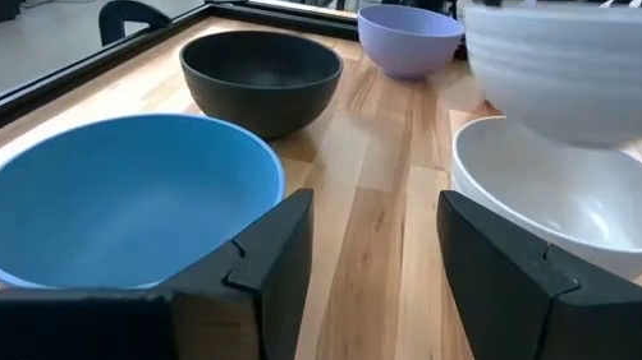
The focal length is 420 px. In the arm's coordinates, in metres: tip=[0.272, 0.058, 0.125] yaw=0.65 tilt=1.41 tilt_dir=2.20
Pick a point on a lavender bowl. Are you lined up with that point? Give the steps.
Lavender bowl: at (398, 41)
Spot straight below the gripper: below the picture
Gap right in the picture: about 0.062 m
Gap up in the picture: about 0.423 m
Picture right, in the arm's axes = (cos(yaw), sin(yaw)) = (cos(0.65), sin(0.65)) = (0.796, 0.605)
Picture up, in the arm's axes = (-sin(yaw), cos(yaw)) = (-0.605, 0.796)
Move = gap right * picture right + gap up * picture up = 0.062 * (0.796, 0.605) + 0.423 * (-0.605, 0.796) = (-0.207, 0.374) m
Goal = tip + move = (0.272, 0.058) + (-0.207, 0.374) = (0.065, 0.432) m
Distance to move = sqrt((-0.207)^2 + 0.374^2) = 0.427 m
Lined up (within 0.02 m)? 0.427 >= 0.02, so no
